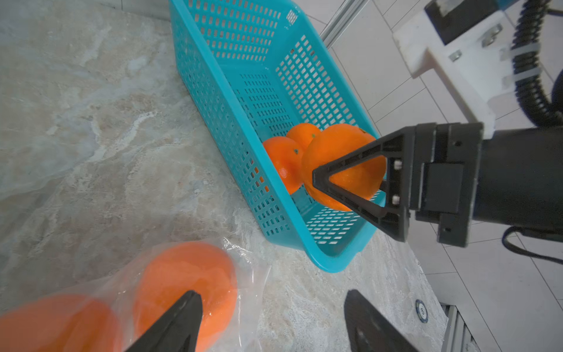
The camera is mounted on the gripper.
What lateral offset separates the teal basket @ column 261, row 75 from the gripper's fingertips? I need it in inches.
Just about 1.1 in to the left.

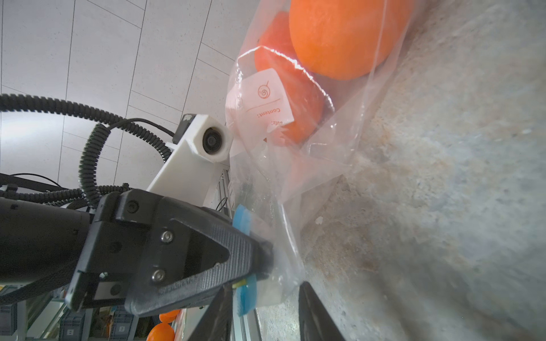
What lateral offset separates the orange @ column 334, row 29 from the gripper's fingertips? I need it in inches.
Just about 1.6 in to the right.

